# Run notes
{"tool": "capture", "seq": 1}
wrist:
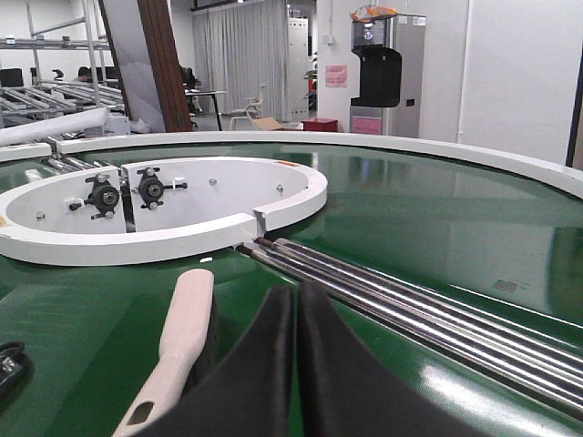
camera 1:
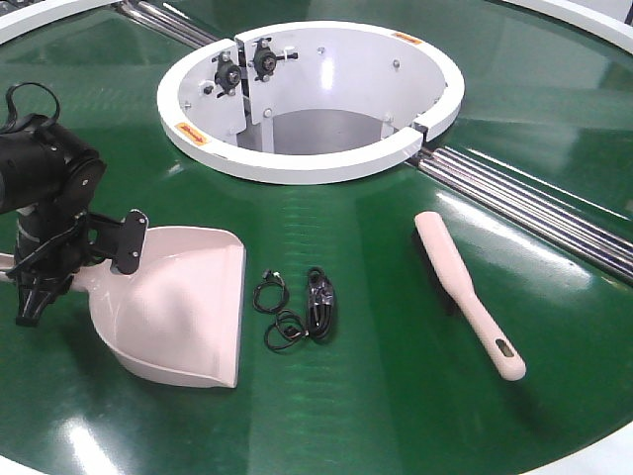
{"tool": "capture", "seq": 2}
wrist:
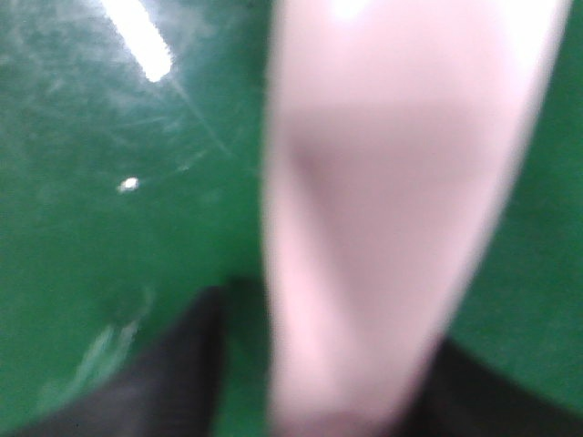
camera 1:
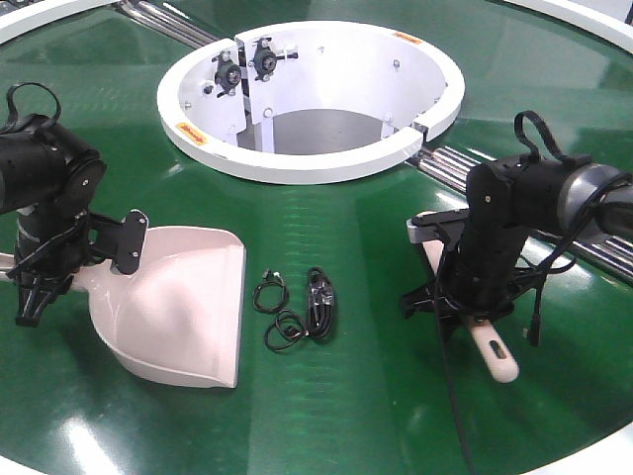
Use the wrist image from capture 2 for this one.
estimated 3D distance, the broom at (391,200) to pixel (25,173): 11 cm
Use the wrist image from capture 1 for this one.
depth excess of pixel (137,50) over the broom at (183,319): 165 cm
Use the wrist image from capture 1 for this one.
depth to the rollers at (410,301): 52 cm
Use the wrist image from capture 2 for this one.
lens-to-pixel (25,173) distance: 14 cm
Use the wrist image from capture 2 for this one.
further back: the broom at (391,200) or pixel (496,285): pixel (496,285)
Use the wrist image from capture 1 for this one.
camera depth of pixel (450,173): 113 cm
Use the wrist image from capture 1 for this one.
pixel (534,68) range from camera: 299 cm
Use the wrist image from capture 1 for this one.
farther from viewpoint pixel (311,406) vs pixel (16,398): pixel (16,398)
